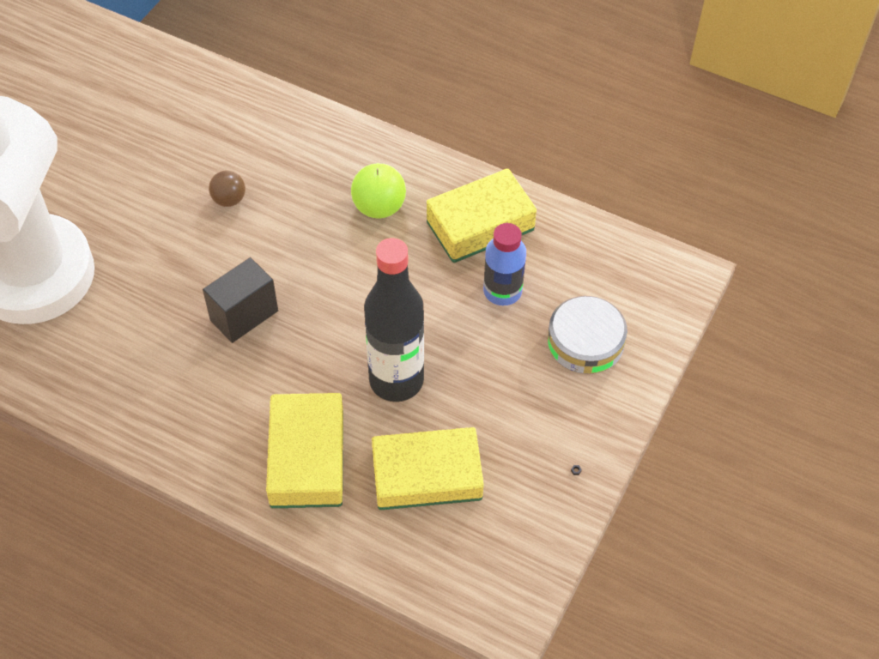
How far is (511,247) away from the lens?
141.1 cm

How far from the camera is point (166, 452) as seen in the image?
1383 millimetres

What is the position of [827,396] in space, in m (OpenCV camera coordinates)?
(0.684, 0.119, 2.323)

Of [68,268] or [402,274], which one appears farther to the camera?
[68,268]

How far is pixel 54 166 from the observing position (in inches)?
62.82

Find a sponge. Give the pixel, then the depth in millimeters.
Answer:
(427,468), 1339 millimeters

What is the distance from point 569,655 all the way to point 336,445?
0.871 meters

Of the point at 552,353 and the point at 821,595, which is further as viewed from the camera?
the point at 821,595

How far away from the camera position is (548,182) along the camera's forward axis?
2586mm

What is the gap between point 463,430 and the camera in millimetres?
1364

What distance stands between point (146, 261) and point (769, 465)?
1198 millimetres

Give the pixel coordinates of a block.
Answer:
[240,299]

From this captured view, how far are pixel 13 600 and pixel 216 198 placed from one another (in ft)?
2.998

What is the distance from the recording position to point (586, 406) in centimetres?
141.8

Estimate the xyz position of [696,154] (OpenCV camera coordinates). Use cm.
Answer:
(51.3, -35.0, 263.0)

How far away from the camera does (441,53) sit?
277.7 centimetres

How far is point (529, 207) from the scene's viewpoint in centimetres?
151.7

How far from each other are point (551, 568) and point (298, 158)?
0.604 m

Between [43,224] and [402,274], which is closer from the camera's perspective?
[402,274]
